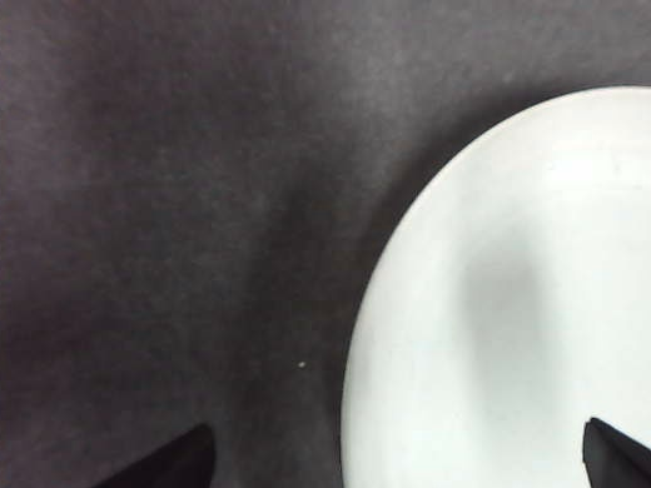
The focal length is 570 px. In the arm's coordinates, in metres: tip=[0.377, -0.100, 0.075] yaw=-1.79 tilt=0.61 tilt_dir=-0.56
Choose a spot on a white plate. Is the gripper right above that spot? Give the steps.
White plate: pixel (590, 265)
Spot straight below the gripper: (378, 434)
Error right in the image ≈ 0.077 m
Error up in the image ≈ 0.055 m
Image right, in the arm's axes = (cos(yaw), sin(yaw)) = (cos(-1.79), sin(-1.79)) = (-0.217, -0.976)
Image up, in the arm's axes = (-sin(yaw), cos(yaw)) = (0.976, -0.217)
Move = error right * image right + error up * image up = 0.077 * (-0.217, -0.976) + 0.055 * (0.976, -0.217) = (0.037, -0.087) m
Target = tip + move = (0.377, -0.100) + (0.037, -0.087) = (0.414, -0.187) m
Length of the move = sqrt(0.037^2 + (-0.087)^2) = 0.095 m
Lined up (within 0.02 m)? 0.095 >= 0.02, so no
